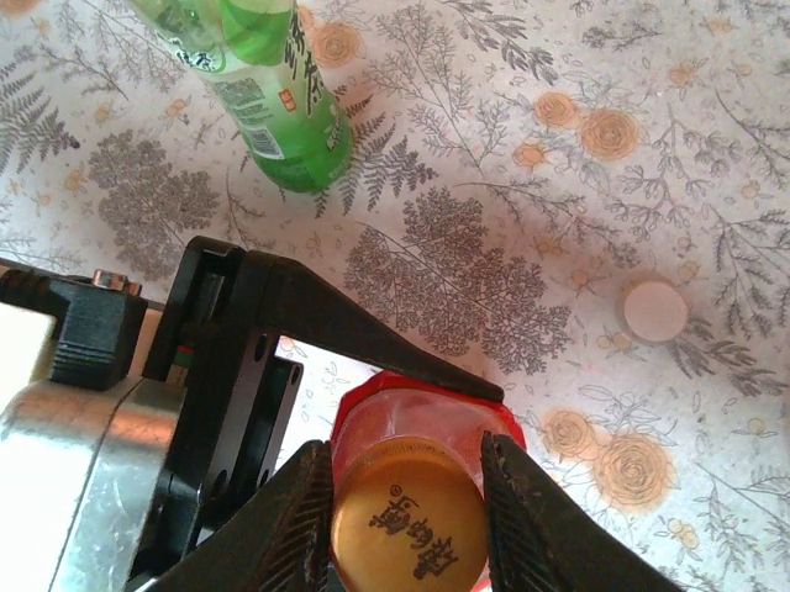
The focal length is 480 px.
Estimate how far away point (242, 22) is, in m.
0.194
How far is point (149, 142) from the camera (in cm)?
37.1
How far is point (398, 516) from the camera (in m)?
0.085
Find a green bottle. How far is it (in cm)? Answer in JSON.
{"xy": [245, 46], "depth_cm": 20.2}
